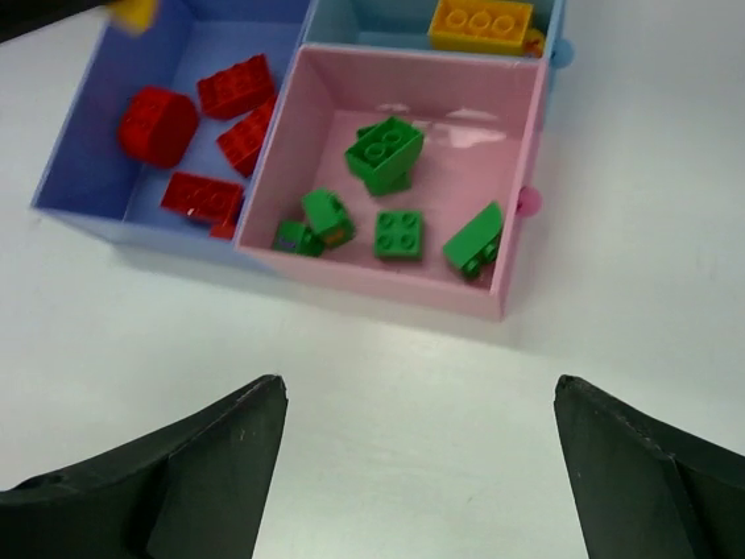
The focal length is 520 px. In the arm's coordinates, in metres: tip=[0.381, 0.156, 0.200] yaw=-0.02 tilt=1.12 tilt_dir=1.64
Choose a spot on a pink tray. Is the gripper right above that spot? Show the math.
Pink tray: pixel (476, 106)
Spot straight below the gripper: (480, 422)
Offset right in the picture ≈ 0.008 m
Offset up in the picture ≈ 0.216 m
Picture right, in the arm's axes = (cos(yaw), sin(yaw)) = (cos(-0.02), sin(-0.02)) = (1.000, -0.020)
Picture up, in the arm's axes = (-sin(yaw), cos(yaw)) = (0.020, 1.000)
Move = offset right × picture right + offset up × picture up = 0.008 × (1.000, -0.020) + 0.216 × (0.020, 1.000) = (0.012, 0.216) m
Goal = tip + move = (0.381, 0.156) + (0.012, 0.216) = (0.393, 0.372) m
Distance to move = √(0.012² + 0.216²) = 0.216 m
Lined up (within 0.02 m)? 0.216 ≥ 0.02, so no
